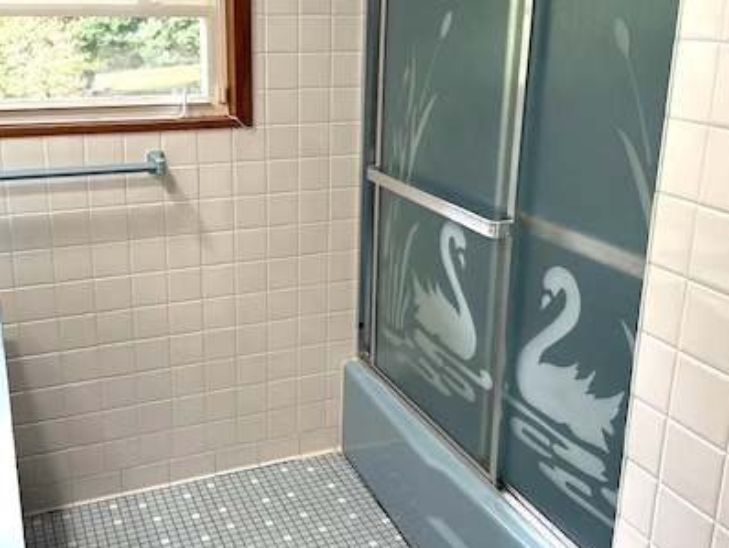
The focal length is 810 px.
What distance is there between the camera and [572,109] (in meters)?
1.60

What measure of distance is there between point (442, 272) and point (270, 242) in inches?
22.2

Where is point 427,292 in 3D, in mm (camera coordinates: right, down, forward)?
(175, 50, 2274)

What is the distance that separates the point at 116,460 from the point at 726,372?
6.20ft

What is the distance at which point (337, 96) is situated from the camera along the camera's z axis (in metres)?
2.38

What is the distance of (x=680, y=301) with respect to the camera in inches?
45.7

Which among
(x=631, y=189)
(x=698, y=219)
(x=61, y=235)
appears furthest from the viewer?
(x=61, y=235)

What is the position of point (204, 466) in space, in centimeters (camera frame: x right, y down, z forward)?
(-52, 62, 260)

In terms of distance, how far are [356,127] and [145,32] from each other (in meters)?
0.68

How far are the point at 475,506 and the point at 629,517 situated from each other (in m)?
0.73

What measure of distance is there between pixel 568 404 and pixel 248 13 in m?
1.32

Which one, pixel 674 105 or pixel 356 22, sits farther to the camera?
pixel 356 22

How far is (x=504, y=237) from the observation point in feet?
6.03

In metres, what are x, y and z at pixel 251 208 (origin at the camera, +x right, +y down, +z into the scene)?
(-0.34, -0.20, 2.37)

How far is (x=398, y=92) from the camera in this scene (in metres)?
2.28

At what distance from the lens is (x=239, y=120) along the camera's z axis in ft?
7.43

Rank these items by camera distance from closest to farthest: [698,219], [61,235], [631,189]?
[698,219] < [631,189] < [61,235]

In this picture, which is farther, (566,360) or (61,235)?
(61,235)

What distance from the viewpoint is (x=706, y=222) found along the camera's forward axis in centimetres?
111

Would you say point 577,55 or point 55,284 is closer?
point 577,55

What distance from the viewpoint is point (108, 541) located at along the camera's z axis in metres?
2.29

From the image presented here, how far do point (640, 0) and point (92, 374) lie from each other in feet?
5.74

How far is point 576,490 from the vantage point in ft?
5.77
